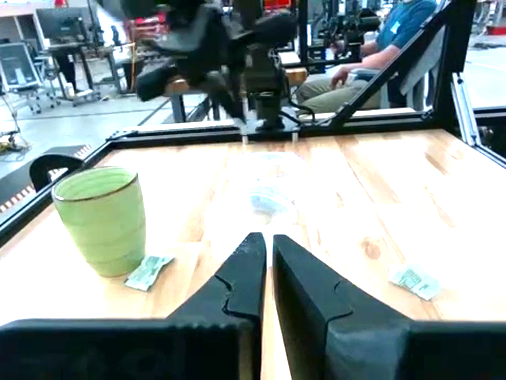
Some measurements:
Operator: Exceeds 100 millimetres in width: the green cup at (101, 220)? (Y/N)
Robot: N
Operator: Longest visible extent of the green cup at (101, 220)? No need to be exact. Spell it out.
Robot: One hundred twenty-nine millimetres
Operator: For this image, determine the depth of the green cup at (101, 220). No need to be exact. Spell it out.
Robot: Three hundred forty-six millimetres
